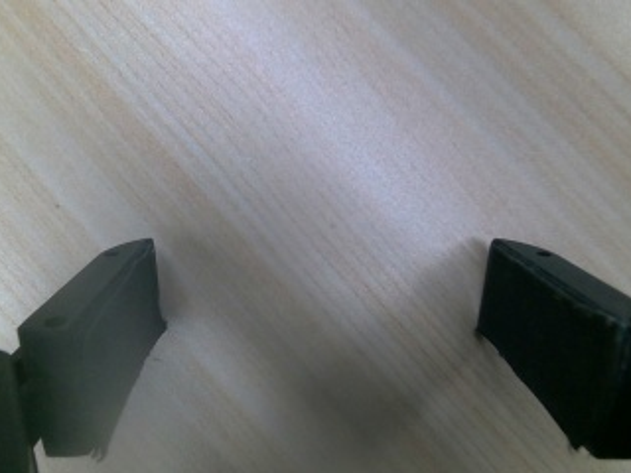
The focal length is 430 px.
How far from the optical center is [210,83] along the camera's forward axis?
0.330 ft

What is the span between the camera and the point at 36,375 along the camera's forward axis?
57mm

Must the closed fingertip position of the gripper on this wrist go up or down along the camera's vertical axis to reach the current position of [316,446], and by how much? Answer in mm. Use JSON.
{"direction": "down", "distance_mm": 43}

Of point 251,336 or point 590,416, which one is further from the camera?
point 251,336

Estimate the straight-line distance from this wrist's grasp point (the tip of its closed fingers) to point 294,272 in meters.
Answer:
0.011

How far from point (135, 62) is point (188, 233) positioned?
4.3 cm

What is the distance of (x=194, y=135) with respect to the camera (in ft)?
0.330

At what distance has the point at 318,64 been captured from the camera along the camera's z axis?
0.335 ft

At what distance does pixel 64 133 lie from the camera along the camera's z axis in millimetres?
98

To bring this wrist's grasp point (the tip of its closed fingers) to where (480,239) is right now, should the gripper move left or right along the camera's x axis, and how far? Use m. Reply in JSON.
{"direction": "right", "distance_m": 0.040}

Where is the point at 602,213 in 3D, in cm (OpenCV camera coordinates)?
(6.9, -0.5, 10.8)

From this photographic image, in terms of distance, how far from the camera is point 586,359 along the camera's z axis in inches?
2.65

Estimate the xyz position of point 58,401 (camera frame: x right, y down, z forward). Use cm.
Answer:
(-3.7, 2.4, 5.9)

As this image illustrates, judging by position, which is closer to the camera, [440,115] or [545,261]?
[545,261]

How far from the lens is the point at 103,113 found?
0.099 meters

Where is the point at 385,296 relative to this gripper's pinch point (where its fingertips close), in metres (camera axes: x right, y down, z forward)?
(0.017, 0.006, -0.008)

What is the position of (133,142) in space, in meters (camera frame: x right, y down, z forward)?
(-0.044, -0.023, 0.100)

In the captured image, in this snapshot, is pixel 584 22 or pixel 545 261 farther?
pixel 584 22

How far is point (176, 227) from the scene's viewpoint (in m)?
0.101

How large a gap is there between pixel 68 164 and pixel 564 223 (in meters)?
0.121

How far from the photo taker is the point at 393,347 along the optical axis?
0.105 m

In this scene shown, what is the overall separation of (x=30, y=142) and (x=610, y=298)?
0.122 m

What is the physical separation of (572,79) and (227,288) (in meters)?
0.096

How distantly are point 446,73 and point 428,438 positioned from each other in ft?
0.289

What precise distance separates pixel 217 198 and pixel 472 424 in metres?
0.083
